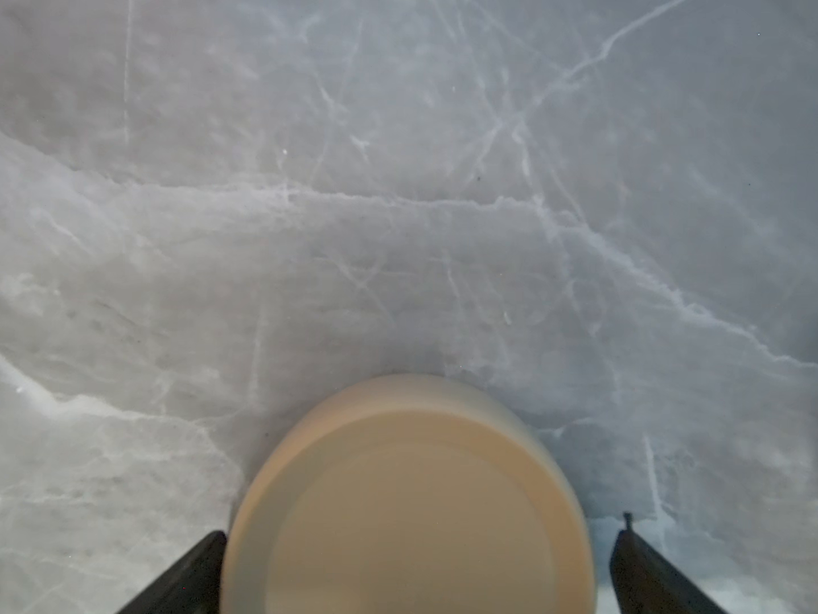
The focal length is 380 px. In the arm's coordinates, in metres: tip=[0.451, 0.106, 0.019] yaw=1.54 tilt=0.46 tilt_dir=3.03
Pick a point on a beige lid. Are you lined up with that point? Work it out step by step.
Beige lid: pixel (407, 561)
Where the gripper would land: (423, 552)
Offset right in the picture: about -0.003 m
Offset up in the picture: about 0.006 m (measured parallel to the ground, though from here the point appears below the landing spot)
Picture right, in the arm's axes = (cos(yaw), sin(yaw)) = (cos(1.54), sin(1.54)) = (0.031, 1.000)
Picture up, in the arm's axes = (-sin(yaw), cos(yaw)) = (-1.000, 0.031)
Move = offset right * picture right + offset up * picture up = -0.003 * (0.031, 1.000) + 0.006 * (-1.000, 0.031) = (-0.006, -0.003) m
Target = tip + move = (0.451, 0.106) + (-0.006, -0.003) = (0.445, 0.103) m
Length of the move = sqrt((-0.006)^2 + (-0.003)^2) = 0.007 m
Lined up (within 0.02 m)? 0.007 < 0.02, so yes
